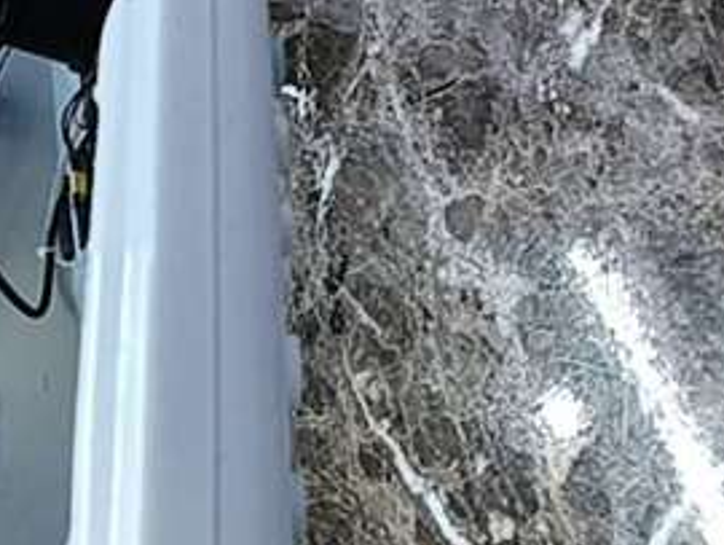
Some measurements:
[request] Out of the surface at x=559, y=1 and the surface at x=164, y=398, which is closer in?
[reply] surface at x=164, y=398
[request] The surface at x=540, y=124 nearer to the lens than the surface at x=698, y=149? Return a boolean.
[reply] False
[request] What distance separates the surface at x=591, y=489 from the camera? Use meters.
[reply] 0.234
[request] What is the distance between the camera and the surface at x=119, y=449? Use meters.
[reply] 0.076
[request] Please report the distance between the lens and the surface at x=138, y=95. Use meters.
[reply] 0.094
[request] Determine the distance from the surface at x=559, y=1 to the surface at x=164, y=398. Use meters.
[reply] 0.230
